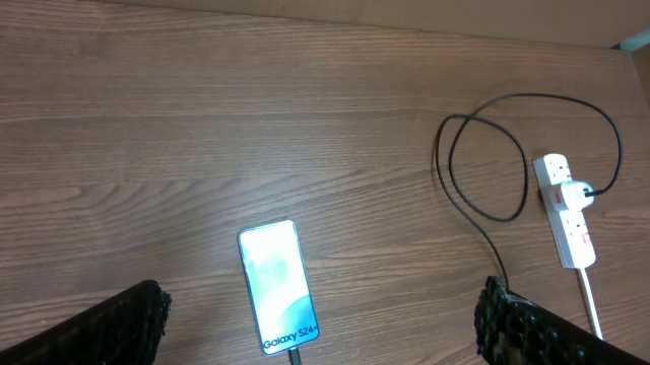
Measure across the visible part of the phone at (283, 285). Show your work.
Actual size ~ 7.4 cm
Edge pixels: (250, 293), (306, 281)
Size in pixels = sqrt((306 - 250)**2 + (293 - 281)**2) = 57 px
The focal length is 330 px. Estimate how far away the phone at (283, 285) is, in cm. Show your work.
Distance from the camera = focal length * actual size / size in pixels = 330 * 7.4 / 57 = 42.8 cm
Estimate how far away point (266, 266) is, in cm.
42.8
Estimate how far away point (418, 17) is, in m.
0.574
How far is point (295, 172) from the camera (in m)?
0.474
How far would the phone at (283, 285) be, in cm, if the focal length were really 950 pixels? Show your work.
Distance from the camera = focal length * actual size / size in pixels = 950 * 7.4 / 57 = 123.3 cm
